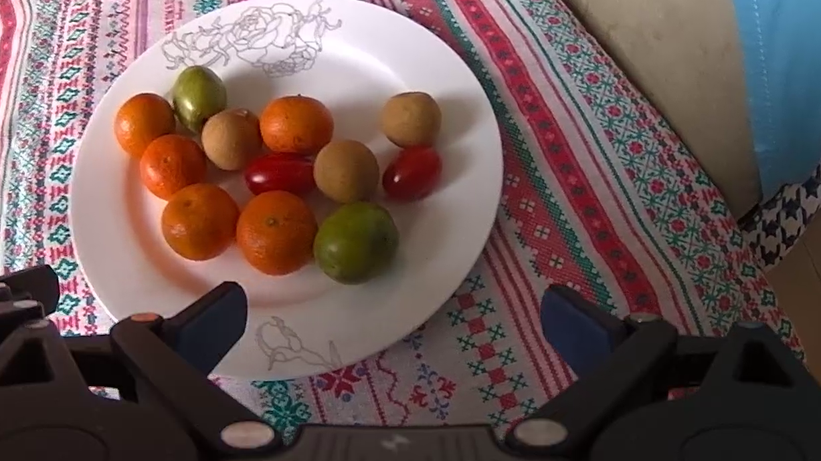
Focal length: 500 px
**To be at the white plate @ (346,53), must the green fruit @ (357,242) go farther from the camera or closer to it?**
farther

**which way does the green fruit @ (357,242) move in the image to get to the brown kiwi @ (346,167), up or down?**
up

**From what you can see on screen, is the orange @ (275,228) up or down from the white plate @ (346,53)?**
down

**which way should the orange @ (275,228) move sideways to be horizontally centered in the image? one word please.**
right

